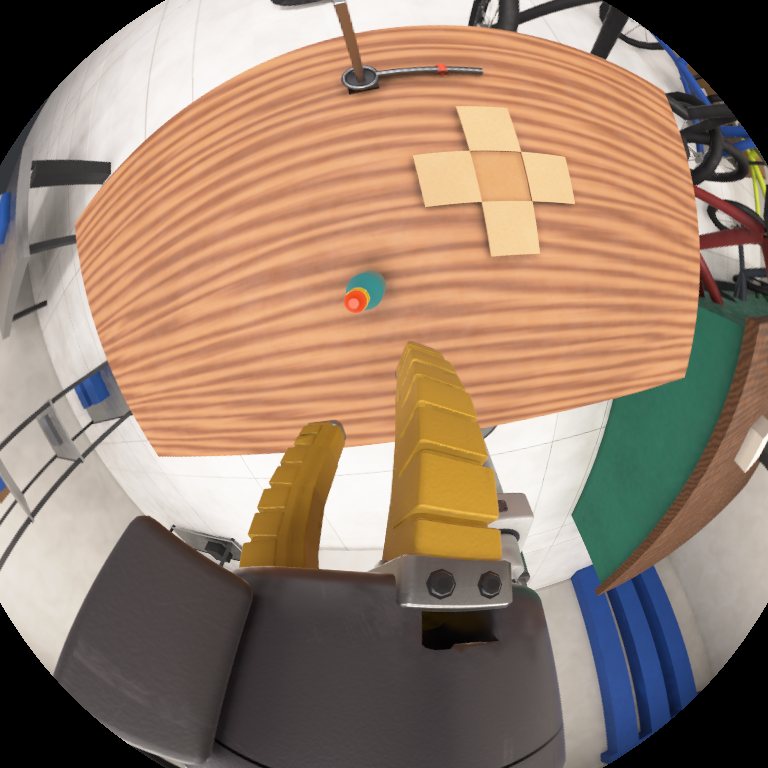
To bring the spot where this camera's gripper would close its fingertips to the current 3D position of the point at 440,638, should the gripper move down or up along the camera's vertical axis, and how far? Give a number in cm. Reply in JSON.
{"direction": "down", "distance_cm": 2.9}

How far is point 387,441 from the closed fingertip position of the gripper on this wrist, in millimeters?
483

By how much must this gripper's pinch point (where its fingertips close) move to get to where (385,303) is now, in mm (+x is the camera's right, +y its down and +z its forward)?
(-1, -168, 326)

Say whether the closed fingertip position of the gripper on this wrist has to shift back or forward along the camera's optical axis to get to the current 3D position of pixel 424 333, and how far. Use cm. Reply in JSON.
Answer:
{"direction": "forward", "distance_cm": 34.8}

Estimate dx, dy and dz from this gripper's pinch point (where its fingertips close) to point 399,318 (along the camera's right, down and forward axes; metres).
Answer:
(0.025, -0.143, 0.338)

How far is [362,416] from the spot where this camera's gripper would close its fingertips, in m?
0.45

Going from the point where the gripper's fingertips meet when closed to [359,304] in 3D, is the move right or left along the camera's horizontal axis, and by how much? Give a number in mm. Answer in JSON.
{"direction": "left", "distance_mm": 31}

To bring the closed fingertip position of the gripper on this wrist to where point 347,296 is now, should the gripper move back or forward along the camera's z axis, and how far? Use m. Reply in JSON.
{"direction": "forward", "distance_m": 0.152}

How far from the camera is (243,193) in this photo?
14.49 inches

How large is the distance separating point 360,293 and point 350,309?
0.02 m

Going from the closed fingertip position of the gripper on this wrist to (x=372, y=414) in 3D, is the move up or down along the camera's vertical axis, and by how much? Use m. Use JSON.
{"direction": "down", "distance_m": 0.044}

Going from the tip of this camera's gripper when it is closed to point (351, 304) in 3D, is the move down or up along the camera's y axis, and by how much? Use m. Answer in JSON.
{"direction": "up", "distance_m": 0.111}

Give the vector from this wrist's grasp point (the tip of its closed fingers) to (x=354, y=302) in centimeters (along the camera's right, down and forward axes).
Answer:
(-3.6, -11.3, 14.6)

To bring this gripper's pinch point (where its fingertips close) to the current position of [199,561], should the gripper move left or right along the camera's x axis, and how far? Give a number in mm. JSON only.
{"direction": "left", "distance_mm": 29}

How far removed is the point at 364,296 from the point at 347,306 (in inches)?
0.90

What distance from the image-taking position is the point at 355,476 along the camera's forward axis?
1762 millimetres

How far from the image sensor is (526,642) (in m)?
0.02

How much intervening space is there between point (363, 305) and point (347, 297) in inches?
0.81

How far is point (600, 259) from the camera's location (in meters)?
0.38

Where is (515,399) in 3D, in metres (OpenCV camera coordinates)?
(0.292, 0.034, 0.542)
